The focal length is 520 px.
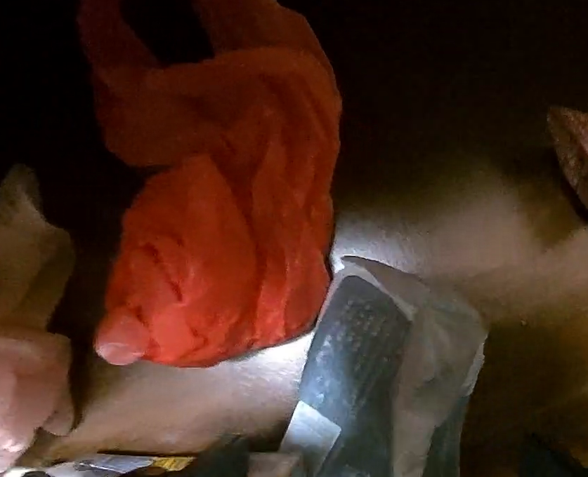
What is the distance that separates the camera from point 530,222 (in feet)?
0.654

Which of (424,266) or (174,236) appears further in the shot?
(424,266)

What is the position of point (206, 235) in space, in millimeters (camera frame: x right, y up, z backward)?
(-28, 1, -167)

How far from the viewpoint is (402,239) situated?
205mm

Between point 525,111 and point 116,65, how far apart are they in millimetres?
176

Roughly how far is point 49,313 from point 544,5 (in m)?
0.256

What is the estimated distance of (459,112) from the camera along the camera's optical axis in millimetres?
208

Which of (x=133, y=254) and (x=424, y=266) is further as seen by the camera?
(x=424, y=266)

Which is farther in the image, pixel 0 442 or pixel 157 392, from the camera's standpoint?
pixel 157 392

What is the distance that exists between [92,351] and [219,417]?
2.56 inches

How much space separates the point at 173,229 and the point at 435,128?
11.2 centimetres

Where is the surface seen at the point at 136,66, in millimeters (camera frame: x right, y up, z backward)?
(-69, 75, -212)

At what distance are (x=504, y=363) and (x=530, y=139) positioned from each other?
9.4 centimetres

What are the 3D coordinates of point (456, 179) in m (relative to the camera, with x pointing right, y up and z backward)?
(0.065, 0.025, -0.205)

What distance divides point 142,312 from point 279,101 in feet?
0.283

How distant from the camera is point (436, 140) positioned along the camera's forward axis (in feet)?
0.681

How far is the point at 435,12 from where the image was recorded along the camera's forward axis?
21.5 cm

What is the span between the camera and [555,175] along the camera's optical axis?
0.200 m

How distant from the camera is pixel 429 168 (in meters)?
0.207

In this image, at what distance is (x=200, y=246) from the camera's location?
16.6 cm

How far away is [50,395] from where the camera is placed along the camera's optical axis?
7.62 inches
